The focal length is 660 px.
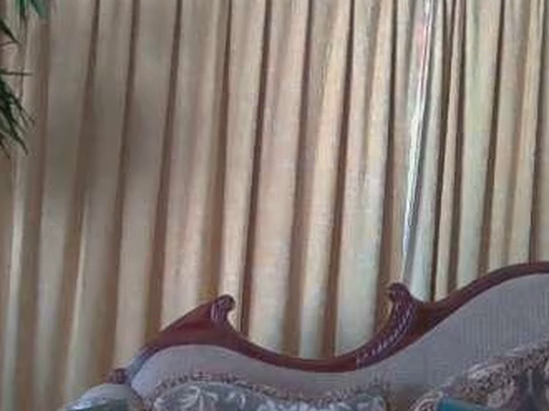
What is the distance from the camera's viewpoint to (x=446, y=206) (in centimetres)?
269.9

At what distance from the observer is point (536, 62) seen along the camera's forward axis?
9.115 ft

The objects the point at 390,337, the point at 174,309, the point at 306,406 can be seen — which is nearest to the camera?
the point at 306,406

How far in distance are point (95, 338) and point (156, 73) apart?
43.27 inches

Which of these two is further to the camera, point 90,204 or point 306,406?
point 90,204

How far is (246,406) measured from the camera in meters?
1.772

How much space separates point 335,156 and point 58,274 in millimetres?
1209

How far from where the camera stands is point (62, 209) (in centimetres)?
259.8

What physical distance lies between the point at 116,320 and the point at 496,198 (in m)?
1.638

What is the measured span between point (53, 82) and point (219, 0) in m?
0.739

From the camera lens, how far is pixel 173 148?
8.676 feet

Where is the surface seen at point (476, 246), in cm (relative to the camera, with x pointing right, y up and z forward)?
(83.5, -17.1, 272.2)

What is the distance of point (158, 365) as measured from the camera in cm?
198.7

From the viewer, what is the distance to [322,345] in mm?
2627

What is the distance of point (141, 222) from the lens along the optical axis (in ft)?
8.603

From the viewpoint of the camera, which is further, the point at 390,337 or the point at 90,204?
the point at 90,204

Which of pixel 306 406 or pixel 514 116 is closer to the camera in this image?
pixel 306 406

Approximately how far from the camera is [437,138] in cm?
270.2

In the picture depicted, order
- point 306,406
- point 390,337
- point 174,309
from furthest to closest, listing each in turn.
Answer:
1. point 174,309
2. point 390,337
3. point 306,406

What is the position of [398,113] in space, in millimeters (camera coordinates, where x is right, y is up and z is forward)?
(501, 367, 2699)

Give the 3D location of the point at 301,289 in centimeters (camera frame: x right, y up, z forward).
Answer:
(10.7, -34.0, 262.6)

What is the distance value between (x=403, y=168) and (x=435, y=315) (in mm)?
746

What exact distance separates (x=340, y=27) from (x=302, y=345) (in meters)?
1.291
